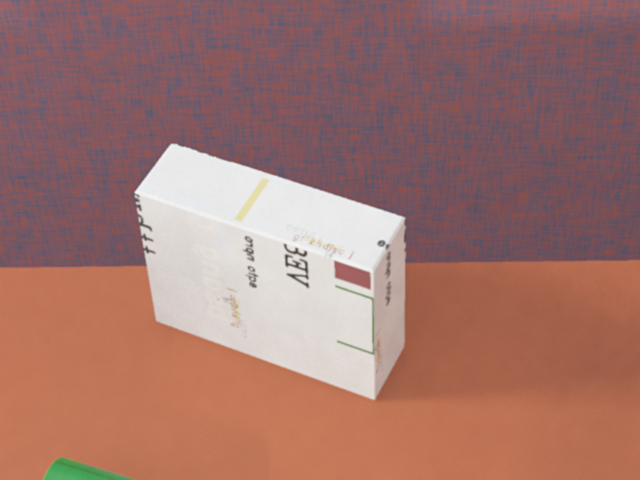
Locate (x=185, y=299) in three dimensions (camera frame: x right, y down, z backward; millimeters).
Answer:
(-47, 21, -558)

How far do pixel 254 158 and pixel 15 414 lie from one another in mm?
384

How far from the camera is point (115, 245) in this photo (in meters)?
0.971

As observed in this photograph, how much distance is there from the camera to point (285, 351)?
553mm

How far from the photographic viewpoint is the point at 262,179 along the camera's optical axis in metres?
0.528

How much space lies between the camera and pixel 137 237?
3.166 ft

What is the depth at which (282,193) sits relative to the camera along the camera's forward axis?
20.60 inches

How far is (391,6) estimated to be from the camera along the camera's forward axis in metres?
0.830

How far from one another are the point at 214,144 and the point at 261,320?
1.217ft

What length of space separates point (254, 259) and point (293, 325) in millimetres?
31

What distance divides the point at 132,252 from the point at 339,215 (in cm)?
47.5

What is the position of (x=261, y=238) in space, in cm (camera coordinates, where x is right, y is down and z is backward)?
(-1.9, 0.0, -51.3)

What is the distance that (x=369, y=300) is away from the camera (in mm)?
511

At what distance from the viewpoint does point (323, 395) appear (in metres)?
0.553

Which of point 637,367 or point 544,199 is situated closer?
point 637,367

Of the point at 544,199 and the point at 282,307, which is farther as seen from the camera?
the point at 544,199

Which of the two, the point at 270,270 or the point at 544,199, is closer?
the point at 270,270
